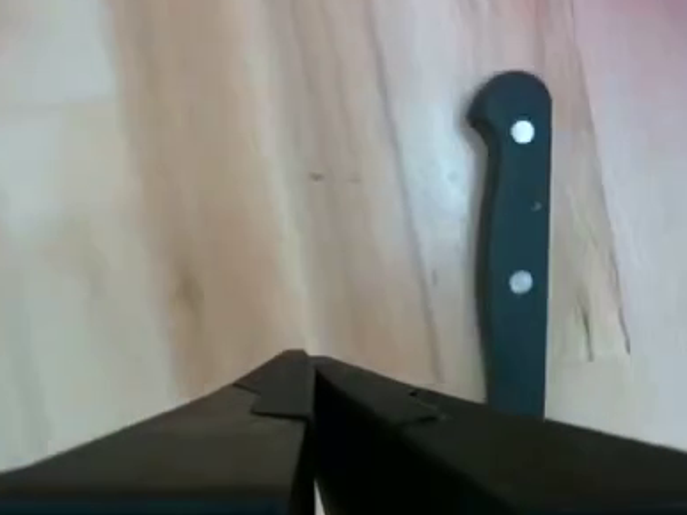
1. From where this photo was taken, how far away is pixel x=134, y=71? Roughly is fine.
165 mm
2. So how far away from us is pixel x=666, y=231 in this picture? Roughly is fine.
176 mm
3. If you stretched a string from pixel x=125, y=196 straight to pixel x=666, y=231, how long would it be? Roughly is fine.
156 mm
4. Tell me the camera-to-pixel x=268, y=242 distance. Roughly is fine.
168 mm
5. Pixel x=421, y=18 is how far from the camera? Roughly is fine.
171 mm
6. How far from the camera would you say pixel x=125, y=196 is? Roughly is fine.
165 mm
